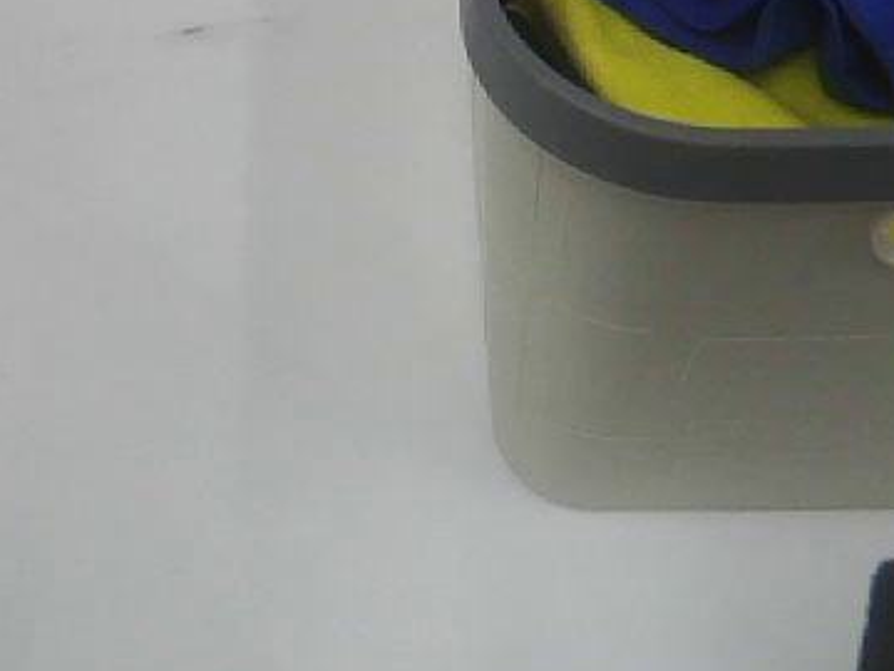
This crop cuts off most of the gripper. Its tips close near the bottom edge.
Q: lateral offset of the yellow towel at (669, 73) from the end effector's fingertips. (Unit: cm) My estimate is 10.1cm to the right.
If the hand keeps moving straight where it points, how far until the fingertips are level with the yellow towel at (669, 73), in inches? It's 11.7in.
